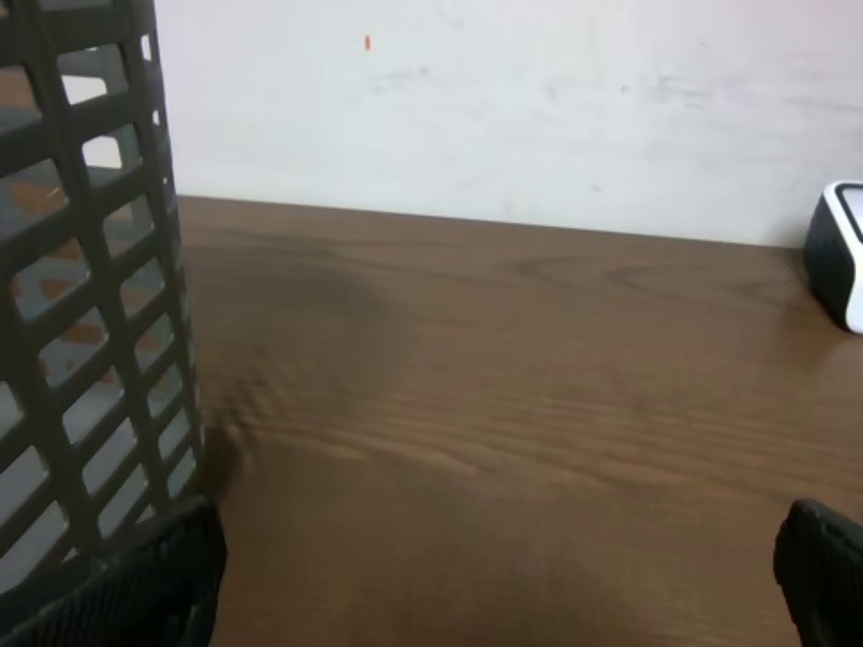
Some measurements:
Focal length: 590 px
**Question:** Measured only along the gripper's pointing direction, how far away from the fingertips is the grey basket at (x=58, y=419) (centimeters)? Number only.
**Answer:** 6.1

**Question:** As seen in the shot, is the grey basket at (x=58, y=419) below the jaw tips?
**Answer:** no

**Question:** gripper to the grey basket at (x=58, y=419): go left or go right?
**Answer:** left

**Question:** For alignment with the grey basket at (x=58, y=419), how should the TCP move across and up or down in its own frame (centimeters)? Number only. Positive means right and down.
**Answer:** [-12.0, 2.2]

